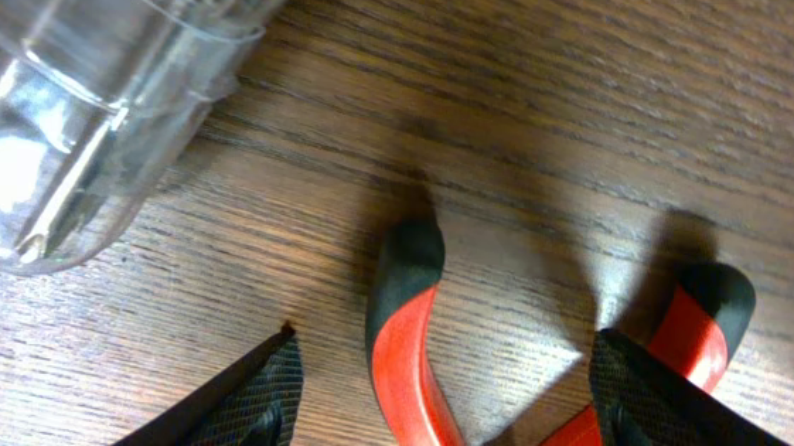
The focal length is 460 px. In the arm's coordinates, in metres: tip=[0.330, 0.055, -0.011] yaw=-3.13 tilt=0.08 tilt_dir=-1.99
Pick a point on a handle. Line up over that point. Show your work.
Handle: at (411, 261)
Where the gripper would land: (443, 348)
Error right in the picture ≈ -0.006 m
Error up in the picture ≈ 0.027 m
Picture right, in the arm's axes = (cos(yaw), sin(yaw)) = (cos(-3.13), sin(-3.13)) = (-1.000, -0.012)
Picture up, in the arm's axes = (-sin(yaw), cos(yaw)) = (0.012, -1.000)
Move = error right · picture right + error up · picture up = -0.006 · (-1.000, -0.012) + 0.027 · (0.012, -1.000) = (0.006, -0.027) m
Target = tip + move = (0.330, 0.055) + (0.006, -0.027) = (0.336, 0.028) m
Distance to move = √(0.006² + (-0.027)²) = 0.028 m
Lined up before the move (within 0.02 m)? 0.028 ≥ 0.02, so no
